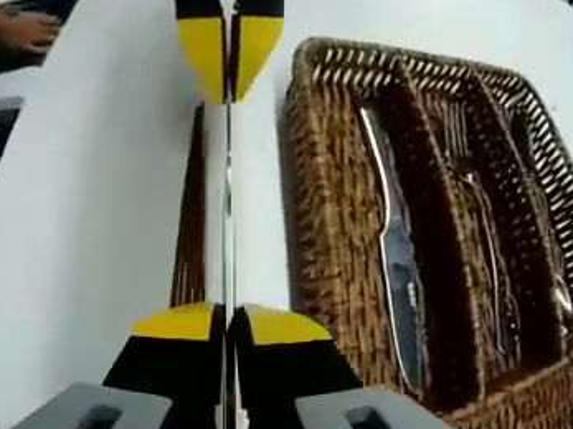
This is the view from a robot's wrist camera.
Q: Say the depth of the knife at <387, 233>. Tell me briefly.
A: Estimated at 23 centimetres.
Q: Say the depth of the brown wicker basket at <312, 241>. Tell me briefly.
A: Estimated at 19 centimetres.
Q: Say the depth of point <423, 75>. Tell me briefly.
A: Estimated at 26 centimetres.
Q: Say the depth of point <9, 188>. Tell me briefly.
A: Estimated at 19 centimetres.
